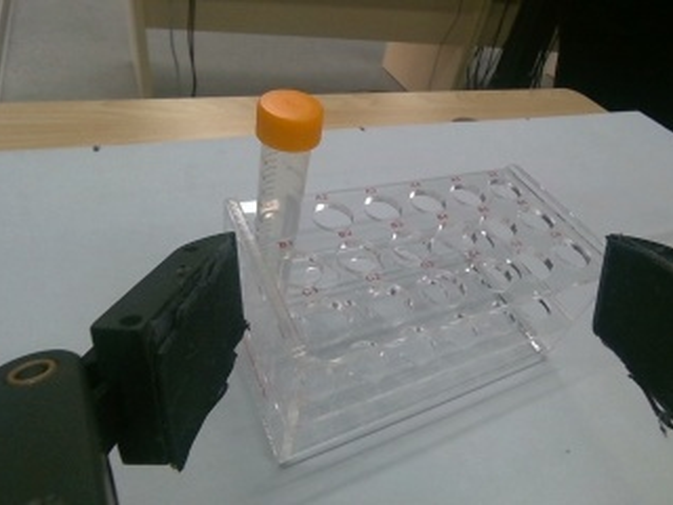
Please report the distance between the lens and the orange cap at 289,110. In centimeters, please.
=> 13.9
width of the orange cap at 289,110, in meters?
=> 0.019
